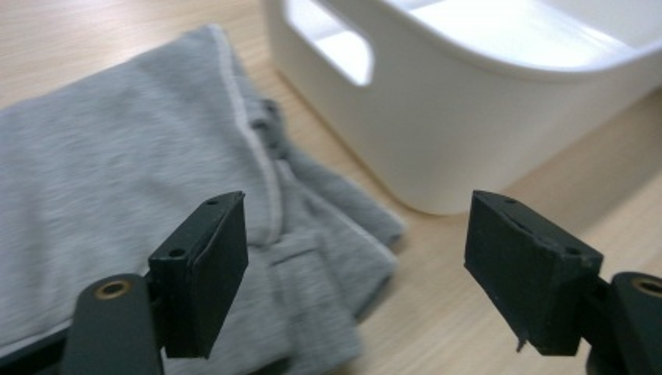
Estimate depth: the point at <412, 324>. 5.7 inches
how far apart the point at <372, 114> and the point at <639, 39> 10.1 inches
camera distance: the point at <639, 39> less than the point at <33, 207>? no
What is the range offset of the point at <609, 230> behind the point at <517, 319>? 4.0 inches
What is the direct line distance between the point at <256, 344> and the point at <412, 324>? 2.7 inches
